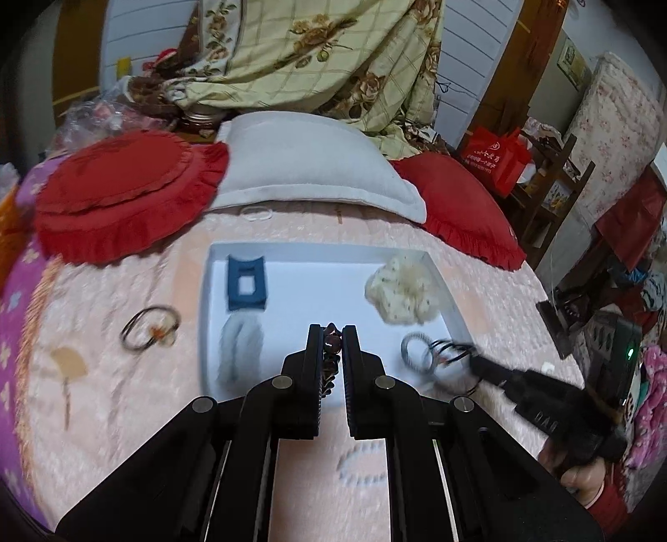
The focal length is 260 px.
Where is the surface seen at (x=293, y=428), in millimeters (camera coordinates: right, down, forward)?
(-10, 44, 63)

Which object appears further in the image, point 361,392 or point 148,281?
point 148,281

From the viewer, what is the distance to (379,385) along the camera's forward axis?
0.074m

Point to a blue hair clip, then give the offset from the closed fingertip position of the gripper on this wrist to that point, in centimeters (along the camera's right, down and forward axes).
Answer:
(246, 287), offset (-9.9, -1.8, 16.3)

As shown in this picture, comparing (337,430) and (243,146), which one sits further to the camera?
(243,146)

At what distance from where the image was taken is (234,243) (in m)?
0.312

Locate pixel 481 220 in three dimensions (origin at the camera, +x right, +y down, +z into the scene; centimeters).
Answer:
(34.6, -11.9, 50.5)

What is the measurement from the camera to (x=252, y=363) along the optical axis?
0.726ft

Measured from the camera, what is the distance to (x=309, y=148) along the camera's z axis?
1.314ft

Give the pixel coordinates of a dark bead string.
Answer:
(332,343)

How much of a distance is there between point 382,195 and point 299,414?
42.2 cm

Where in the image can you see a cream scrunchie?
(402, 292)

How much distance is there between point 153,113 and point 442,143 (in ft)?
3.629

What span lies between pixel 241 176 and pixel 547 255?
1.627 meters

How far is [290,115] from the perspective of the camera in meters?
0.460

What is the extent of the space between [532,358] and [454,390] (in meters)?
0.239

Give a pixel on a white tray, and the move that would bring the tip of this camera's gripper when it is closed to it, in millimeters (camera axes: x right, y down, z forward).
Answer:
[442,283], offset (177, -19, 246)

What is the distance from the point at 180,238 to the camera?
30.9cm

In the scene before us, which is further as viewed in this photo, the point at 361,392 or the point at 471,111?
the point at 471,111

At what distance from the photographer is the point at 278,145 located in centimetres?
38.9

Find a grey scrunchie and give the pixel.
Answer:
(241, 350)

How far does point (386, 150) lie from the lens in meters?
0.877

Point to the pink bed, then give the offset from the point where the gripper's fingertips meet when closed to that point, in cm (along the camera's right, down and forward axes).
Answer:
[138, 409], offset (-19.3, 10.3, 4.8)
